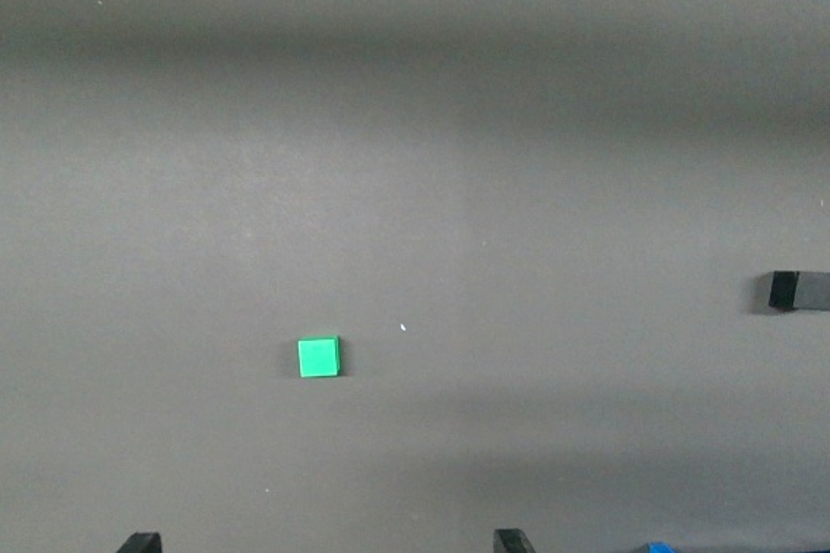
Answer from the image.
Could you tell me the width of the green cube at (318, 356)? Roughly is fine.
Approximately 43 mm.

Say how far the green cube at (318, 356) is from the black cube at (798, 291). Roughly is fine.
Approximately 465 mm.

